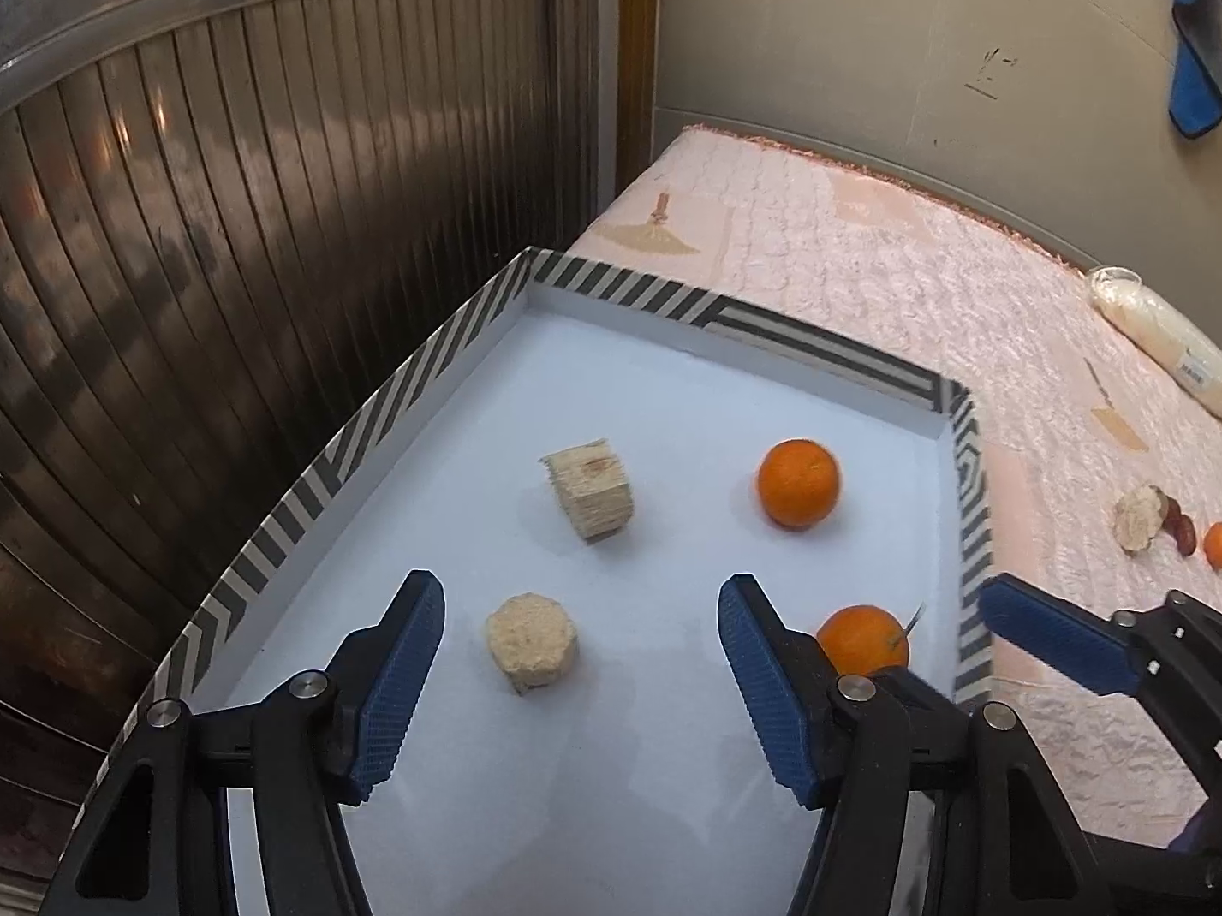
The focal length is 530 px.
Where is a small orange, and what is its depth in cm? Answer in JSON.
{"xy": [797, 479], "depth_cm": 17.0}
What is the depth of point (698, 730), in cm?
14.0
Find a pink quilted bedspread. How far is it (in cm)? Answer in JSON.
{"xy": [825, 243], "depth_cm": 34.4}
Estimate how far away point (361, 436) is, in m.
0.18
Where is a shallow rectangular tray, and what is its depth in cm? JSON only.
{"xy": [597, 839], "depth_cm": 11.9}
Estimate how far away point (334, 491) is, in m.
0.17
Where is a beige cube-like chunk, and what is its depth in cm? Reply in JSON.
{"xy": [593, 490], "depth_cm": 16.3}
